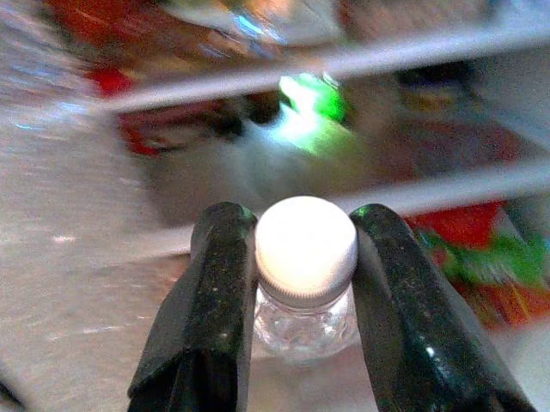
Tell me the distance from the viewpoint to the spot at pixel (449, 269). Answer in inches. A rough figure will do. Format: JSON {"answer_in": 17}
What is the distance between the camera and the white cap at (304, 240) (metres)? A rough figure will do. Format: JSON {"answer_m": 0.08}
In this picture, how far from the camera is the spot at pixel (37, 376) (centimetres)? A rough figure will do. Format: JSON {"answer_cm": 24}
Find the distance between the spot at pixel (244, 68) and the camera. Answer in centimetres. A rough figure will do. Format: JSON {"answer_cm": 23}
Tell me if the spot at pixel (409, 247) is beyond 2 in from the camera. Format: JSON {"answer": true}
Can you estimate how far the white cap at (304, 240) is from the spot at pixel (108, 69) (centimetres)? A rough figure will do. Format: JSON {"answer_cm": 22}
